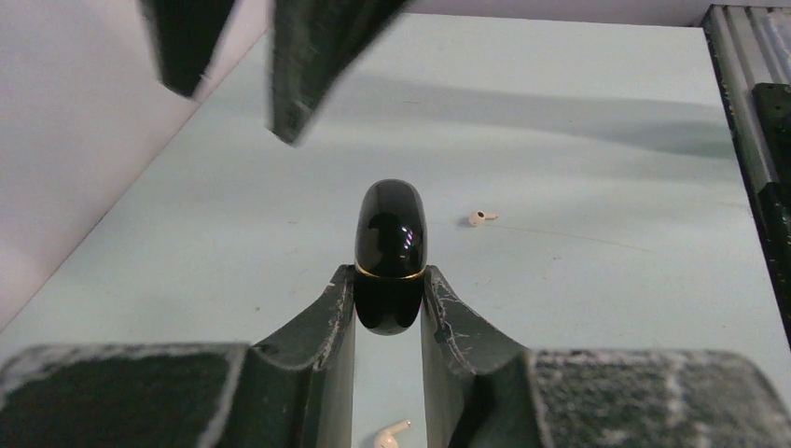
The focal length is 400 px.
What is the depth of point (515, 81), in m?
0.563
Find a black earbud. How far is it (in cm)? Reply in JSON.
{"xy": [391, 224], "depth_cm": 12.6}
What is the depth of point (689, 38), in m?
0.587
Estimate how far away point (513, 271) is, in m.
0.387
